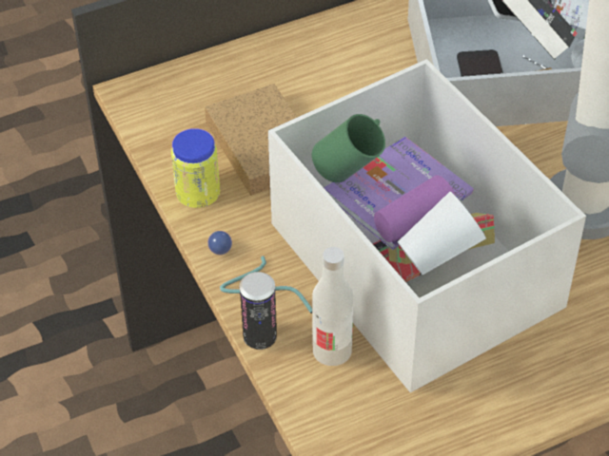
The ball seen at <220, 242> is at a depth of 2.28 meters.
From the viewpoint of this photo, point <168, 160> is 2.45 meters away.
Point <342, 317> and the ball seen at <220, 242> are 0.30 meters apart.
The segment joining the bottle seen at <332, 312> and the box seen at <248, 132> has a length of 0.49 meters.
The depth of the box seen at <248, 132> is 2.43 meters.
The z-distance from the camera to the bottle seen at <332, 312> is 2.06 meters.
